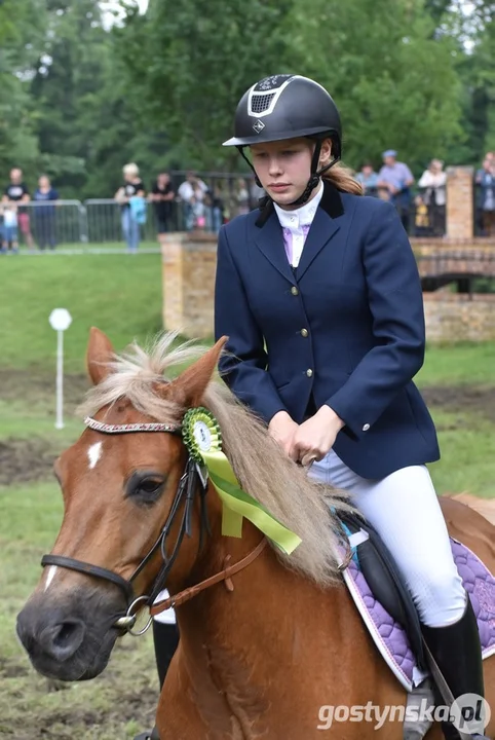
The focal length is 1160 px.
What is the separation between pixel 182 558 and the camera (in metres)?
3.22

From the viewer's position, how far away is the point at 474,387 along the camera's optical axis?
54.4 feet

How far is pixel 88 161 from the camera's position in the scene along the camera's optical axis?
61.4 metres

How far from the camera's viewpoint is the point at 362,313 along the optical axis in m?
3.79

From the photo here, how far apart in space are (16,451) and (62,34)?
5600 centimetres

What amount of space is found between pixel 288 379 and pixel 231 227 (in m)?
0.58

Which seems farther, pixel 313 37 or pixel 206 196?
pixel 313 37

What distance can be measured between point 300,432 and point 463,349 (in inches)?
670

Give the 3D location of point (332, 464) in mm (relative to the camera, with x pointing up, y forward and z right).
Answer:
(-316, 3900, 285)

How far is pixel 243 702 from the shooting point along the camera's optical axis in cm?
338

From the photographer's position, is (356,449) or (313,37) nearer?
(356,449)

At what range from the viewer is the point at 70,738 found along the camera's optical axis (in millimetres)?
5625

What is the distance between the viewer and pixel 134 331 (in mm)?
21359

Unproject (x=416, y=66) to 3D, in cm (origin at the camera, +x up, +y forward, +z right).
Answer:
(862, 3294, 480)

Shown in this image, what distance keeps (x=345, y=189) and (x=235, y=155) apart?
24.8 metres

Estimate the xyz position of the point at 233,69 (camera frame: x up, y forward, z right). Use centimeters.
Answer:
(664, 2564, -31)

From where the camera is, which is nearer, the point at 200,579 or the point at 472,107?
the point at 200,579

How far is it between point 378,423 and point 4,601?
4553 millimetres

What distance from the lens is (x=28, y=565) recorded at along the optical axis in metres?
8.55

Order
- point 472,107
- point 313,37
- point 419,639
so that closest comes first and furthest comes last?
point 419,639 < point 313,37 < point 472,107

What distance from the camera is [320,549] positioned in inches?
138

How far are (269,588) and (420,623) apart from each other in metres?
0.59

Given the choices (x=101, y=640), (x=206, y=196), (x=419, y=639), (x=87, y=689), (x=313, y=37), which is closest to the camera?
(x=101, y=640)
